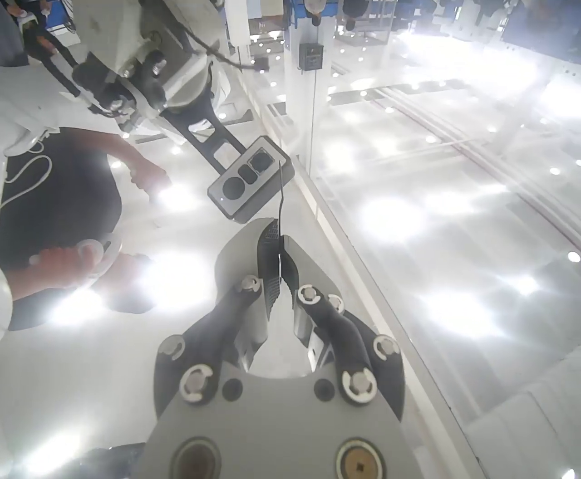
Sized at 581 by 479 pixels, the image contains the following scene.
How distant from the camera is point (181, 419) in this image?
0.052 metres

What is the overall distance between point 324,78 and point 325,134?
1.496 m

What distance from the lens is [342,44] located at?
5484mm

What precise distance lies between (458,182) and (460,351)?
342.9 centimetres

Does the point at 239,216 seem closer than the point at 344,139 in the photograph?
Yes

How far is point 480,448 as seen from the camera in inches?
110.64

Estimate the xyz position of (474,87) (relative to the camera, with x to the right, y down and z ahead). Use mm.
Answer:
(4889, -3887, 5048)

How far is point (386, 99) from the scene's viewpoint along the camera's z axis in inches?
253.18

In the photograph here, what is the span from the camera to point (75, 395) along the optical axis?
2465 millimetres

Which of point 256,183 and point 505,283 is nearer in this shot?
point 256,183

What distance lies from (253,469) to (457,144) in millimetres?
6834

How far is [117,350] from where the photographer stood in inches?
108.63

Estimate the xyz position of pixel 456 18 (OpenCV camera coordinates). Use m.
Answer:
(2.710, -3.437, 2.926)

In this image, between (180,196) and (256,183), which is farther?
(180,196)

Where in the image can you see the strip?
(282, 199)

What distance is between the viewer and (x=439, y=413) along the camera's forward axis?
309.7cm

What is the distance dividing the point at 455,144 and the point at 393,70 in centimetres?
288.4

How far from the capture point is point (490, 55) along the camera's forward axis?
402.9 cm
